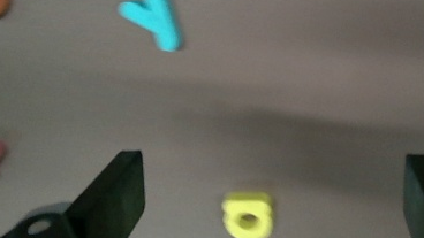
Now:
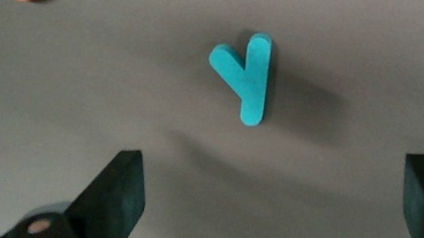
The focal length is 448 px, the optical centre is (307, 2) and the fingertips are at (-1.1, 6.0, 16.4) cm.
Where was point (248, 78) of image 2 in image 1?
[154, 16]
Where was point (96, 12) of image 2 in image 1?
[40, 11]
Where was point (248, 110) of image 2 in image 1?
[163, 40]
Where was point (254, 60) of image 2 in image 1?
[154, 1]
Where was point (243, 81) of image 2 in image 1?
[151, 19]
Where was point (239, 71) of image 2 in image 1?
[145, 13]
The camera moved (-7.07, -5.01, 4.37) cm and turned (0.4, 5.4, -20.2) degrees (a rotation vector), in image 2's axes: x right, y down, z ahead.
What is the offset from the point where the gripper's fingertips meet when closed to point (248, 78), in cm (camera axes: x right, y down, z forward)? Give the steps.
Same point in image 1: (154, 16)
Lens distortion: small
Without the rotation = (154, 16) rotated by (-0.4, -5.4, 20.2) degrees = (110, -44)
Parallax in x = 110 - 248 = -138 px
Pixels from centre = 110 - 307 = -197 px
Depth = (focal length * move right - pixels from centre * move ahead) / parallax = (448 * (-7.07) - (-197) * 4.37) / (-138) = (-3167.36 - (-860.89)) / (-138) = -2306.47 / (-138) = 16.7 cm
Right of the camera = (x - centre x) * depth / focal length = (248 - 307) * 16.7 / 448 = -2.2 cm
Down from the camera = (y - centre y) * depth / focal length = (78 - 2) * 16.7 / 448 = 2.8 cm
Offset = (right, down, depth) - fingertips = (-2.2, 2.8, 16.7) - (-1.1, 6.0, 16.4) = (-1.1, -3.2, 0.3) cm
Would the fingertips close on that exact spot? no
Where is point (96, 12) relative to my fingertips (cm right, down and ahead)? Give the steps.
Same point in image 1: (40, 11)
Lens distortion: small
Without the rotation = (40, 11) rotated by (-0.4, -5.4, 20.2) degrees = (-6, -92)
Parallax in y = -92 - 12 = -104 px
Pixels from centre = -92 - 2 = -94 px
Depth = (focal length * move down - pixels from centre * move ahead) / parallax = (448 * (-5.01) - (-94) * 4.37) / (-104) = (-2244.48 - (-410.78)) / (-104) = -1833.7 / (-104) = 17.6 cm
Right of the camera = (x - centre x) * depth / focal length = (96 - 307) * 17.6 / 448 = -8.3 cm
Down from the camera = (y - centre y) * depth / focal length = (12 - 2) * 17.6 / 448 = 0.4 cm
Offset = (right, down, depth) - fingertips = (-8.3, 0.4, 17.6) - (-1.1, 6.0, 16.4) = (-7.2, -5.6, 1.2) cm
Would the fingertips close on that exact spot? no
